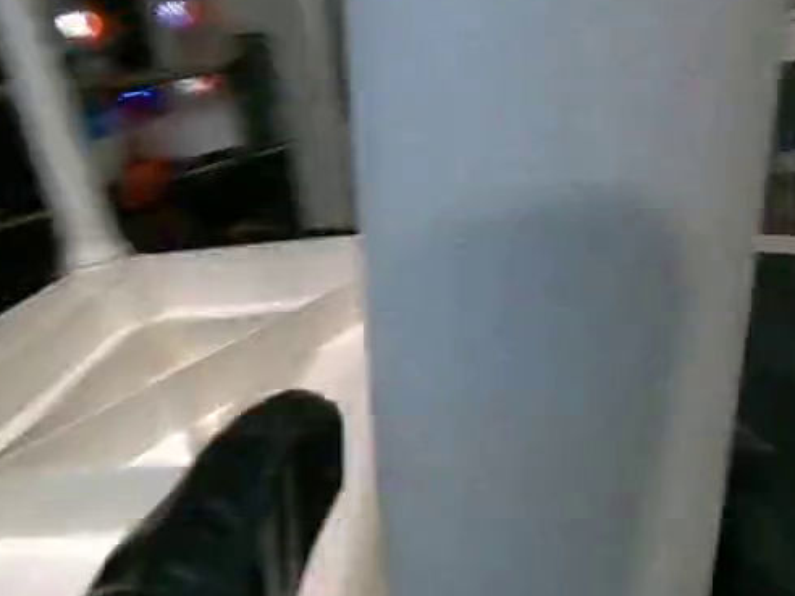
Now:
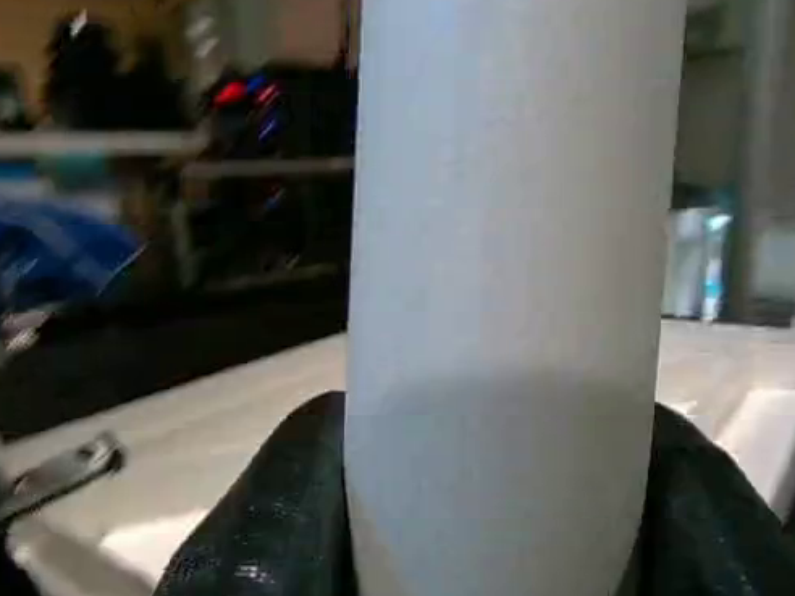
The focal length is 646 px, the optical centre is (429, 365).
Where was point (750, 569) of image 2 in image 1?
on the gripper
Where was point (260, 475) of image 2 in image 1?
on the gripper
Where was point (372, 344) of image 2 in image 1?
moved
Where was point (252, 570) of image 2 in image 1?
on the gripper
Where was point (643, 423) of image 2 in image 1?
on the gripper
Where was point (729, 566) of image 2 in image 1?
on the gripper
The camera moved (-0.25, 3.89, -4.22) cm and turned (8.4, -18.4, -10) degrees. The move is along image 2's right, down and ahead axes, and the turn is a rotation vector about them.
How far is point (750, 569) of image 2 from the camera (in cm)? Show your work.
Same point in image 1: it moves with the camera, so can't triangulate
Depth by eye ≈ 6.8 cm
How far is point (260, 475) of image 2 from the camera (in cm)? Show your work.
Same point in image 1: it moves with the camera, so can't triangulate
Depth by eye ≈ 8.0 cm
